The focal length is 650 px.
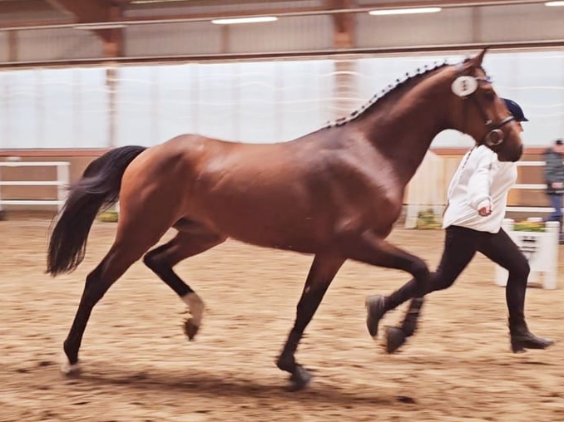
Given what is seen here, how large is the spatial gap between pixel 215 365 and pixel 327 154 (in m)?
1.37

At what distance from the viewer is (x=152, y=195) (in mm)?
3263

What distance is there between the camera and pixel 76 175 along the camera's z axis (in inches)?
460

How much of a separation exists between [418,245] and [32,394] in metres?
6.19

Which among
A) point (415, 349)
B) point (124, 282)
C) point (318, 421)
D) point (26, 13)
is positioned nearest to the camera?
point (318, 421)

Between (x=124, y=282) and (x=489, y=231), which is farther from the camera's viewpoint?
(x=124, y=282)

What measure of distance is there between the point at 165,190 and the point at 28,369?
4.17 ft

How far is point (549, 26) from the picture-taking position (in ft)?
32.0

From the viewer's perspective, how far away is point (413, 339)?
13.8 feet

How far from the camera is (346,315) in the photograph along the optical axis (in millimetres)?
4904

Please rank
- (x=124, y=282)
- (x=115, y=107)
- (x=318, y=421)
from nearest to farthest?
(x=318, y=421) < (x=124, y=282) < (x=115, y=107)

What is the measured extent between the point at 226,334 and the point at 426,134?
6.53 feet

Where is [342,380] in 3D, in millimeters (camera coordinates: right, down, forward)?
(312, 876, 3332)

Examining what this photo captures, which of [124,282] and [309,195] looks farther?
[124,282]

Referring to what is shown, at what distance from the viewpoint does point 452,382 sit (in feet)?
10.8

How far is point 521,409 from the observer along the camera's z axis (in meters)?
2.86

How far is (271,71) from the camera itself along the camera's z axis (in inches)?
409

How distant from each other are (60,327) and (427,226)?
22.6ft

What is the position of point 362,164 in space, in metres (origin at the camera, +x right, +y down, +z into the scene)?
(0.38, -0.22, 3.04)

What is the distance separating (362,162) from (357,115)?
0.97 feet

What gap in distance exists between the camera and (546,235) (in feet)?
19.2

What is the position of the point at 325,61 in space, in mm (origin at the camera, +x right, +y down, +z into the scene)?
(708, -2432, 10496)

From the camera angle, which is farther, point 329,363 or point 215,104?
point 215,104
